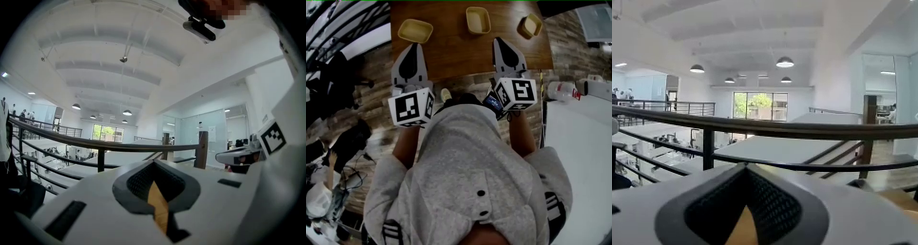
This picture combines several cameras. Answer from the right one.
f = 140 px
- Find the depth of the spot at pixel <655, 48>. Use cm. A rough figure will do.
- I'd say 370 cm.
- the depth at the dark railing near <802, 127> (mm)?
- Approximately 714 mm.
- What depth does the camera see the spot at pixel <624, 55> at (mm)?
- Its depth is about 2975 mm.
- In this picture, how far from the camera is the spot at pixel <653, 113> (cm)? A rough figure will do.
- The spot at pixel <653, 113> sits about 84 cm away.
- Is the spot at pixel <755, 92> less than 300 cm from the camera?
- nope
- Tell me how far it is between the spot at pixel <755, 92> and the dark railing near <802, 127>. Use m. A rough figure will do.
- They're about 5.38 m apart.
